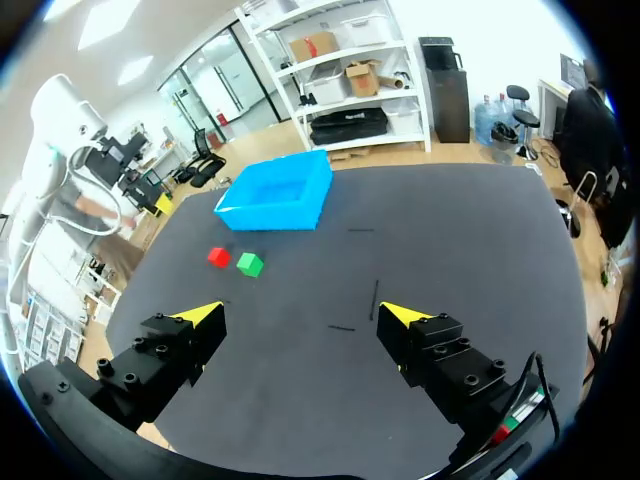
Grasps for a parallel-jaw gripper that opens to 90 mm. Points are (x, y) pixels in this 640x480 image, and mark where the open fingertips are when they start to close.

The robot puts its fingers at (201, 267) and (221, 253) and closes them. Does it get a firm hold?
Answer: No

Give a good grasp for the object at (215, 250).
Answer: [[212, 269], [230, 248]]

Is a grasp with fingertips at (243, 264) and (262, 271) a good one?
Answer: Yes

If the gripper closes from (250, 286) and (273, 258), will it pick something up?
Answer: No

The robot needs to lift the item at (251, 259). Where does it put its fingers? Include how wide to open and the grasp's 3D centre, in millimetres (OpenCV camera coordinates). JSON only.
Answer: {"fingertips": [[246, 282], [259, 254]], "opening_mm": 61, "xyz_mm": [-100, 63, 371]}

